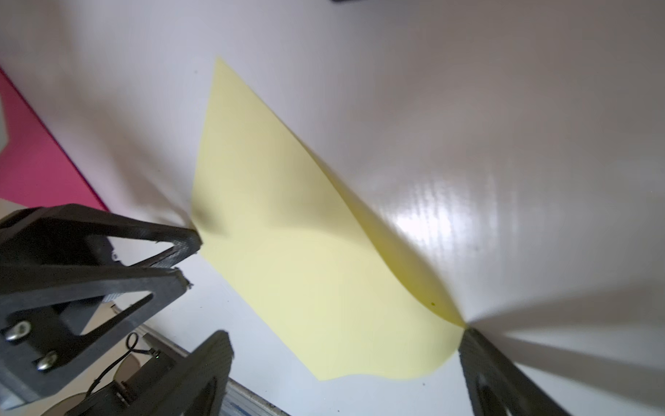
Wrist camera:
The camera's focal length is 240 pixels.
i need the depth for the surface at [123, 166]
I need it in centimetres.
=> I'd say 17.3 centimetres.
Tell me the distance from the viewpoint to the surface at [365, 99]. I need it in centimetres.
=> I'd say 7.1 centimetres.
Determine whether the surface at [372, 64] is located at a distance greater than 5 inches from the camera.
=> nope
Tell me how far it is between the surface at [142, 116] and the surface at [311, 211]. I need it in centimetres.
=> It comes to 10.3 centimetres.
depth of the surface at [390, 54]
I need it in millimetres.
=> That's 63 millimetres.
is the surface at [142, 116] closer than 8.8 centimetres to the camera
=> nope
